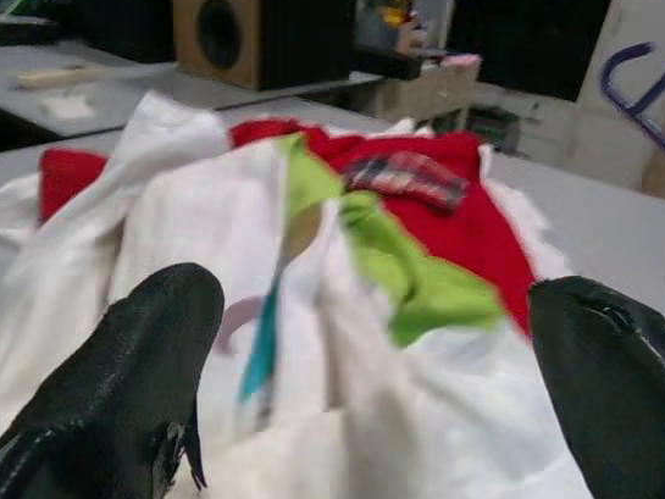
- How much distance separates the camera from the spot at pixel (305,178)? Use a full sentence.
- Seen from the camera, the spot at pixel (305,178) lies at a depth of 23.3 cm.
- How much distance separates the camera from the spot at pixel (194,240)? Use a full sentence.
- Seen from the camera, the spot at pixel (194,240) lies at a depth of 21.6 cm.
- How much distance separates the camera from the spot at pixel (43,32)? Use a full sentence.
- Seen from the camera, the spot at pixel (43,32) lies at a depth of 97.5 cm.
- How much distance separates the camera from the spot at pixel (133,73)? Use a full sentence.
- Seen from the camera, the spot at pixel (133,73) lies at a depth of 85.0 cm.
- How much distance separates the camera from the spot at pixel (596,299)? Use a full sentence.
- Seen from the camera, the spot at pixel (596,299) lies at a depth of 8.2 cm.
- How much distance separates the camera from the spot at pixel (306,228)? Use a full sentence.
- Seen from the camera, the spot at pixel (306,228) lies at a depth of 21.1 cm.
